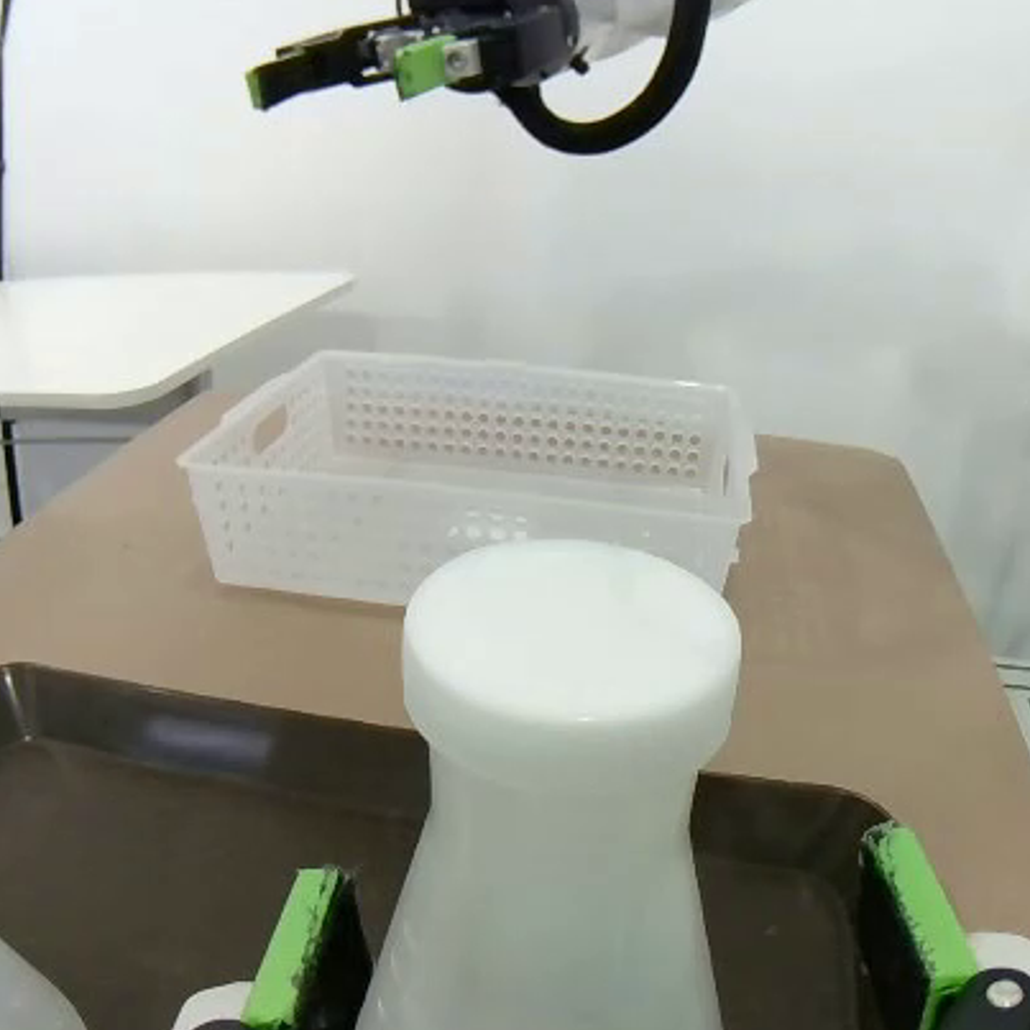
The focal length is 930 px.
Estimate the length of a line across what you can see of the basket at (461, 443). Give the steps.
Physical size ≈ 28.2 cm
Edge pixels: (179, 463), (750, 505)
Apparent size = √((750 − 179)² + (505 − 463)²) = 573 px
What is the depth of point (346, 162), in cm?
144.0
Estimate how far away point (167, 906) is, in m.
0.290
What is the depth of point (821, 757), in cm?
39.0
